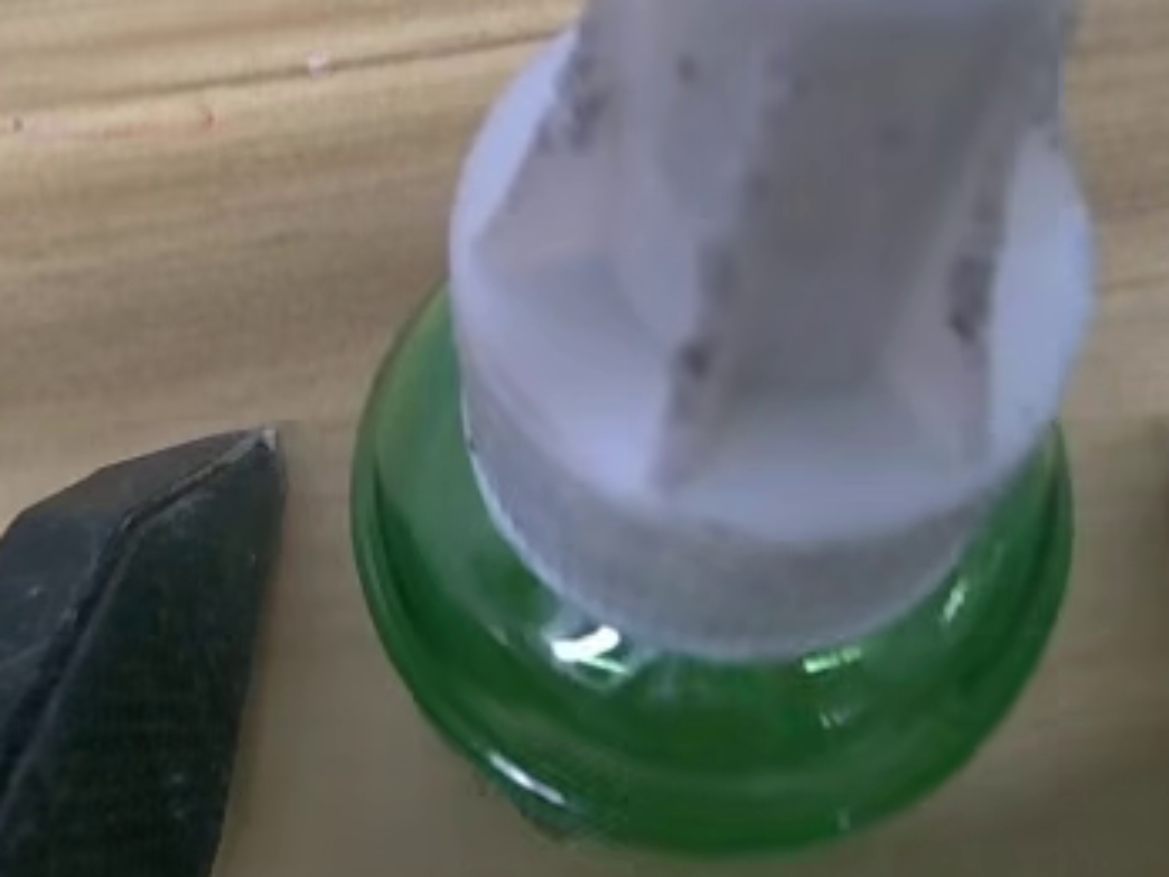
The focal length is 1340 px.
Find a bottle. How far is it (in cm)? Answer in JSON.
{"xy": [713, 468], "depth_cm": 5.9}
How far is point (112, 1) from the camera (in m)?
0.13
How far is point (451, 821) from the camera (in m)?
0.09
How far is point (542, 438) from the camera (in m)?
0.06
